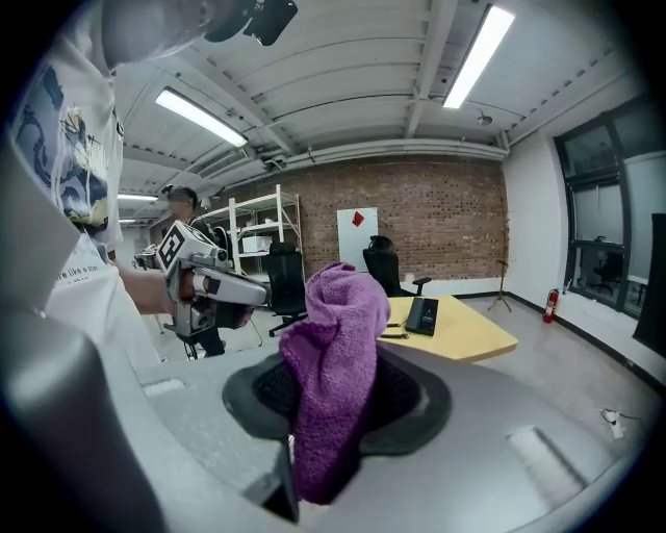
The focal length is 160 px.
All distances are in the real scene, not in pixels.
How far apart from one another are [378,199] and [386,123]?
118.7cm

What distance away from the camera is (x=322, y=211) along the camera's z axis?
8.554 feet

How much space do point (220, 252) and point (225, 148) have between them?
3.121 meters

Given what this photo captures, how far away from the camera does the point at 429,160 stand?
209.8cm

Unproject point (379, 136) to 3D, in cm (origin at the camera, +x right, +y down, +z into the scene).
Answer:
(69.2, -212.5, 215.3)

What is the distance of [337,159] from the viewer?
2.276 m

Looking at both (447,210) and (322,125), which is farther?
(447,210)

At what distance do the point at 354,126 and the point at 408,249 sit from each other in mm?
2095

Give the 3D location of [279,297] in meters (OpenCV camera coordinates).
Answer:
(-0.736, 0.415, 1.896)

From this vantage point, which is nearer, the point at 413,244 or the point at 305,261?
the point at 413,244

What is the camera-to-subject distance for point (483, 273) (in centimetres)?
216.4

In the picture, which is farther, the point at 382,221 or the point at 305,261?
the point at 305,261

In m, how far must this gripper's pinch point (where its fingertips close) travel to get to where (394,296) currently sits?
1.456

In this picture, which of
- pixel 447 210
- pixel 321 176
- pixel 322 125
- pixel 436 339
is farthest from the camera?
pixel 321 176

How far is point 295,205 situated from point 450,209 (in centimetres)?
263.7

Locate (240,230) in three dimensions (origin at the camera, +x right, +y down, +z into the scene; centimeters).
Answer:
(-154.9, -54.2, 225.7)

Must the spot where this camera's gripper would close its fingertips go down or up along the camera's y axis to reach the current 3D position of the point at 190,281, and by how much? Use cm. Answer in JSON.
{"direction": "up", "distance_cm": 3.2}

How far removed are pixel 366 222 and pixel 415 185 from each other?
3.909 ft

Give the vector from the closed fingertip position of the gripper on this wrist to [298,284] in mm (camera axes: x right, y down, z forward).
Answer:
(-515, 215, 1923)

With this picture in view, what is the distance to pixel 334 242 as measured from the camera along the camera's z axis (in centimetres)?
264.9

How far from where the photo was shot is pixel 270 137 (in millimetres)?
1994

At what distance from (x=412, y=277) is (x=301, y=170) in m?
2.708

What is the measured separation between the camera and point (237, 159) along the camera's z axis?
2.013 m

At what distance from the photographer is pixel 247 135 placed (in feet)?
5.919

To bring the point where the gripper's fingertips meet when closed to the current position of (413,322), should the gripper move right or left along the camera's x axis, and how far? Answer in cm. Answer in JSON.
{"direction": "right", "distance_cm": 31.5}

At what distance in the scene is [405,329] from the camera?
0.592 m

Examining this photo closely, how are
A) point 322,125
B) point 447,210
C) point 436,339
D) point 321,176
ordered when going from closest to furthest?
1. point 436,339
2. point 322,125
3. point 447,210
4. point 321,176
